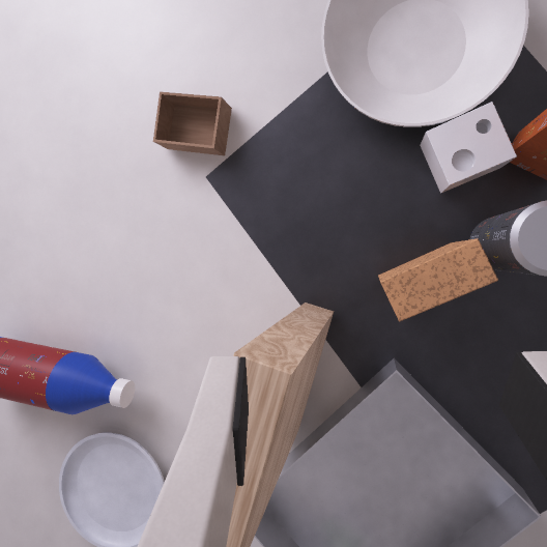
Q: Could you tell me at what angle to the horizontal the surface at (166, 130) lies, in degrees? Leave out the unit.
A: 88
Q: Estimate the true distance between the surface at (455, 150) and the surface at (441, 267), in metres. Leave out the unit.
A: 0.123
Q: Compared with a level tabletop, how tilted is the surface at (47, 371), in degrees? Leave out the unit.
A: 33
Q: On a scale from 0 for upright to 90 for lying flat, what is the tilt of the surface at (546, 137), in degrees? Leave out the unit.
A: 0
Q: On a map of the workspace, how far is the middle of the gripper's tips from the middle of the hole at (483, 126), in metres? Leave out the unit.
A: 0.177
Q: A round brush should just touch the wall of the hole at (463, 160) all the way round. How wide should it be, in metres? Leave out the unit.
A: 0.020
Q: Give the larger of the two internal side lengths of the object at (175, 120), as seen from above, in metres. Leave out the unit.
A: 0.066
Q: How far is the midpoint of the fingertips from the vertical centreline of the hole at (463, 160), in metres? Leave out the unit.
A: 0.144
